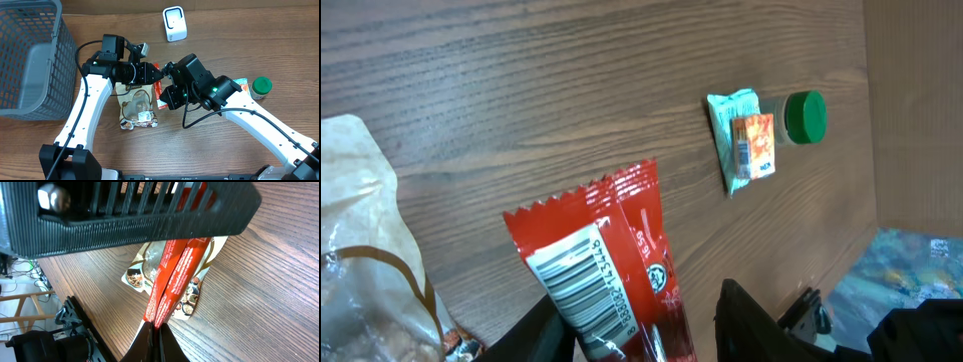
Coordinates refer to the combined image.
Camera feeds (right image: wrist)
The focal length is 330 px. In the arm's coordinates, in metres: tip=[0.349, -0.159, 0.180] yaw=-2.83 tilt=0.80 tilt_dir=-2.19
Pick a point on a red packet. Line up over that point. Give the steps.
Red packet: at (612, 267)
Spot straight below the gripper: (639, 297)
Error right in the image ≈ -0.017 m
Error up in the image ≈ 0.014 m
Image right, in the arm's axes = (cos(yaw), sin(yaw)) = (cos(-2.83), sin(-2.83)) = (-0.952, -0.307)
Image up, in the arm's axes = (-sin(yaw), cos(yaw)) = (0.307, -0.952)
Move = error right × image right + error up × image up = -0.017 × (-0.952, -0.307) + 0.014 × (0.307, -0.952) = (0.020, -0.008) m
New position = tip + move = (0.349, -0.159) + (0.020, -0.008) = (0.369, -0.167) m
Length of the move = √(0.020² + (-0.008)²) = 0.022 m
Lined up already (within 0.02 m)? 0.022 ≥ 0.02, so no
